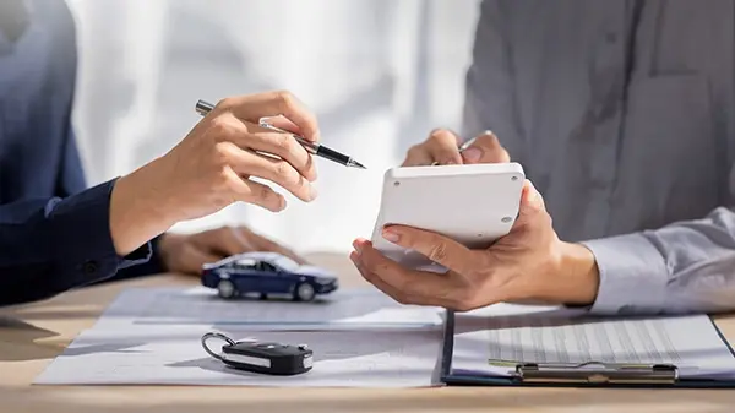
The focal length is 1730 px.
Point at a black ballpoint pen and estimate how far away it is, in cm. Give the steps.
Pixel: (304, 142)
Endpoints: (196, 103), (365, 168)
Apparent span = √((365 − 196)² + (168 − 103)²) = 181 px
Actual span ≈ 14.3 cm
Distance = focal length × actual span ÷ apparent span = 1730 × 14.3 ÷ 181 = 136.7 cm
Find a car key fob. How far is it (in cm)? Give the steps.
Pixel: (262, 356)
Endpoints: (202, 346), (312, 363)
Apparent span = √((312 − 202)² + (363 − 346)²) = 111 px
Actual span ≈ 8.1 cm
Distance = focal length × actual span ÷ apparent span = 1730 × 8.1 ÷ 111 = 126.2 cm
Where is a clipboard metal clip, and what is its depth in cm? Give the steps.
Pixel: (598, 373)
Endpoints: (516, 371), (678, 374)
Apparent span = √((678 − 516)² + (374 − 371)²) = 162 px
Actual span ≈ 11.5 cm
Distance = focal length × actual span ÷ apparent span = 1730 × 11.5 ÷ 162 = 122.8 cm
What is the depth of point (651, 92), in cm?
174.4
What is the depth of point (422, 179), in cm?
126.0
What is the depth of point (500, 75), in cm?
188.6
